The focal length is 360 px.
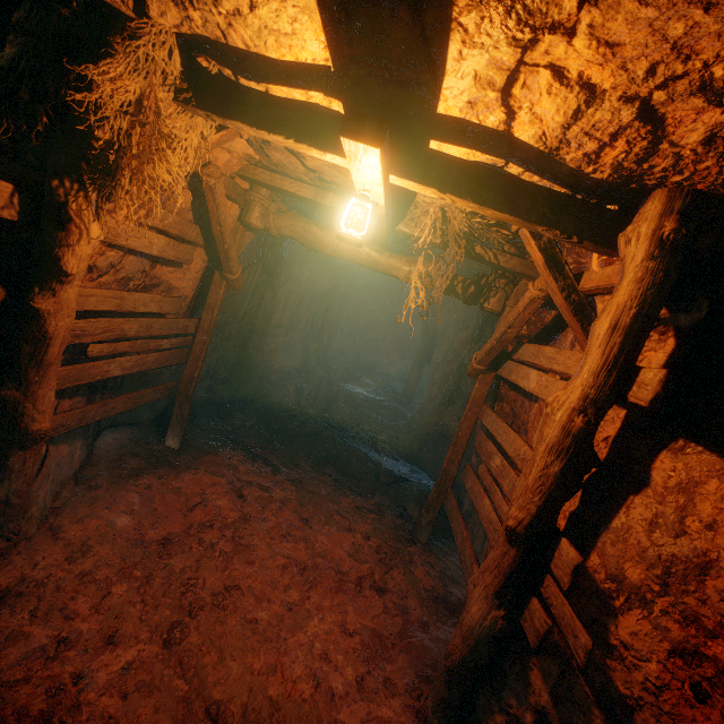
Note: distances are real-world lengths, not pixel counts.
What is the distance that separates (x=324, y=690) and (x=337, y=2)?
4724 millimetres

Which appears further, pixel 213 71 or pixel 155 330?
pixel 155 330

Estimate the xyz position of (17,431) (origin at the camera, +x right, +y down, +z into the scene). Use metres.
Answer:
(-2.79, 0.56, 2.93)

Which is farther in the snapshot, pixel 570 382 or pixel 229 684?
pixel 229 684

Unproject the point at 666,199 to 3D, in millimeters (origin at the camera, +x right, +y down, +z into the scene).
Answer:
(1949, -1038, 2314)

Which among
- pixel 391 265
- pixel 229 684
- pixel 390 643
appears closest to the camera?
pixel 229 684

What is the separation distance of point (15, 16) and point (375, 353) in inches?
678

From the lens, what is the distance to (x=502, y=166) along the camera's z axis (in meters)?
2.97

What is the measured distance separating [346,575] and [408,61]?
4.88 m

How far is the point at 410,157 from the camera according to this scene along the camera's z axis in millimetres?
2744

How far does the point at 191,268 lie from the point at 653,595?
5.85 meters

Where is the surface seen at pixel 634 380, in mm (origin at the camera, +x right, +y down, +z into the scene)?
(1788, 123, 2379)

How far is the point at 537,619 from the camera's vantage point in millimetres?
2482

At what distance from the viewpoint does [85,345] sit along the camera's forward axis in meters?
4.21

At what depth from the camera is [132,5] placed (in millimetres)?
2320

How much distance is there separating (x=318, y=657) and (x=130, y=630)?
159 centimetres

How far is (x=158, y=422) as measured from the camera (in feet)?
20.9

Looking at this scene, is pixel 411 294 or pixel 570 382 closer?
pixel 570 382

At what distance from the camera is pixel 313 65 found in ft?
8.25

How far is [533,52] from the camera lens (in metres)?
1.71

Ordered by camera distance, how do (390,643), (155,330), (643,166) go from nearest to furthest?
(643,166) → (390,643) → (155,330)

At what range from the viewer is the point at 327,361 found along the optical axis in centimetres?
1734

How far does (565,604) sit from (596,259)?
2541 mm
